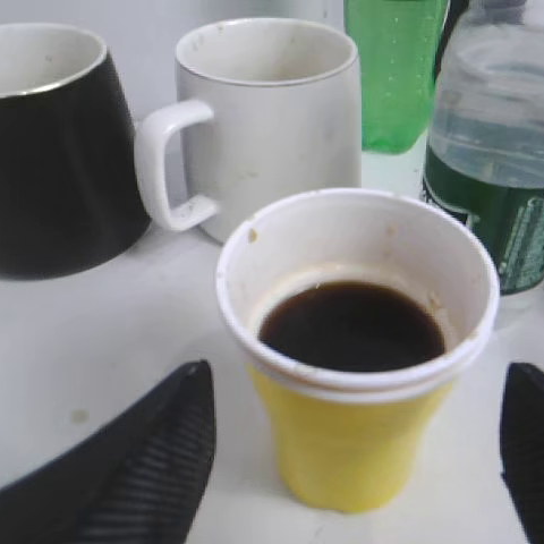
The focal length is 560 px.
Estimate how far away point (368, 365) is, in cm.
15.0
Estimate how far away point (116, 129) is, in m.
0.246
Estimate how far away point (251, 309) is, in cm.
15.2
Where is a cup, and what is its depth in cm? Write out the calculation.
Pixel: (343, 443)
Endpoints: (253, 381), (499, 292)
Size in the image = √((499 - 253)² + (381 - 292)²) = 262 px
Physical size ≈ 6.4 cm
Distance from the camera = focal length · physical size / size in the image = 560 · 6.4 / 262 = 13.7 cm
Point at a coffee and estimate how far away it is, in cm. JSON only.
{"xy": [349, 326], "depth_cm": 16.2}
